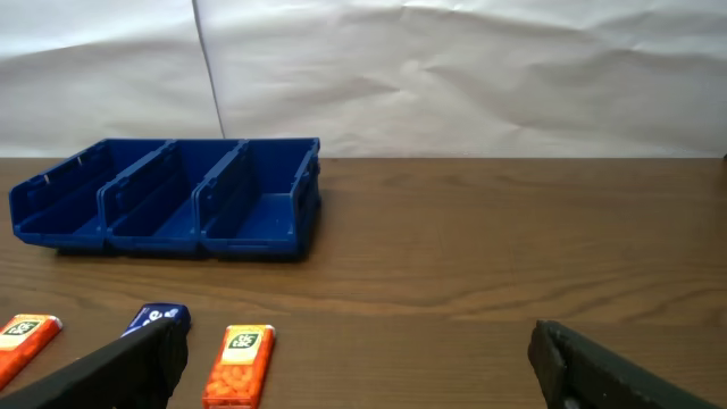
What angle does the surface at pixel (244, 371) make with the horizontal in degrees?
3°.
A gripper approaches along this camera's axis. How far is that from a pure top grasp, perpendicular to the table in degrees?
59°.
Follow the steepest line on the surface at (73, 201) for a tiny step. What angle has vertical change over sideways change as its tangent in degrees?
85°.
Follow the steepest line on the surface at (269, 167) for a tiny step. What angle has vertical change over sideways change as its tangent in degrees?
84°.
